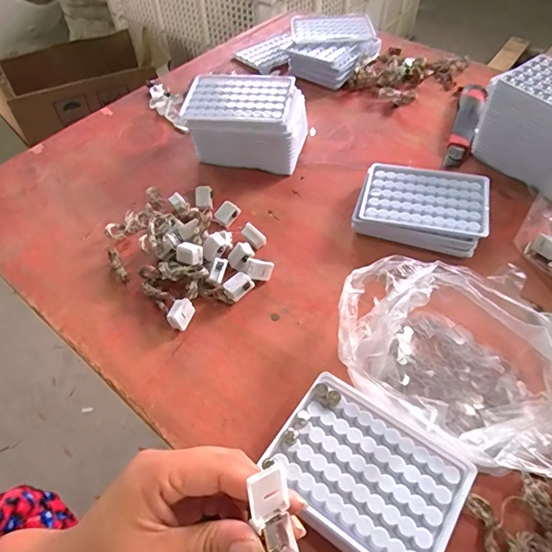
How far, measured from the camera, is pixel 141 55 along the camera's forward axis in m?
1.41

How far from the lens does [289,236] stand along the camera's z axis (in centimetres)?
49.4

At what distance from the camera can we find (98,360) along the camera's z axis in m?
0.41

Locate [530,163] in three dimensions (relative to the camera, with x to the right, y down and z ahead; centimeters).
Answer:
(29.3, -12.9, 50.4)

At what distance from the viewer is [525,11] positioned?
2120 millimetres

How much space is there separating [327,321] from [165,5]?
4.061 feet

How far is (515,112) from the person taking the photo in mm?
498

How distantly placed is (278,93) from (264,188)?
0.384 ft

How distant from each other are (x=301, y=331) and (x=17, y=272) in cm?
31.2

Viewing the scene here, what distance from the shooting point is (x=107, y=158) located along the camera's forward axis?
1.944 ft

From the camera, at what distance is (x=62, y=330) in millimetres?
426

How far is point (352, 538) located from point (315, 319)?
190mm

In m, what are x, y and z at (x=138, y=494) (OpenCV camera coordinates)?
(-0.069, 0.109, 0.218)

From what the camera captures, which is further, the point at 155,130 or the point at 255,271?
the point at 155,130

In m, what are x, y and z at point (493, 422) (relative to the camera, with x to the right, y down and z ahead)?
(0.176, 0.119, 0.355)

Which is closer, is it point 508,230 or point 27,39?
point 508,230

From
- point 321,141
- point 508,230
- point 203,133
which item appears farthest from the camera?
point 321,141

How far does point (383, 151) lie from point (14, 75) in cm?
115.2

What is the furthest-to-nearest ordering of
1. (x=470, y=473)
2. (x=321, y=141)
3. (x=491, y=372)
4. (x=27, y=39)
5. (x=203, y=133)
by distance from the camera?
(x=27, y=39) → (x=321, y=141) → (x=203, y=133) → (x=491, y=372) → (x=470, y=473)

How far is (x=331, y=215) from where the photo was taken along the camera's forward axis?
0.51 meters

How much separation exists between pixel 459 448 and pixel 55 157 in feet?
1.92

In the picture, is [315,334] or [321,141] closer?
[315,334]

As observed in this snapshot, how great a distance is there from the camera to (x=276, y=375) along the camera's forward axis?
0.39m
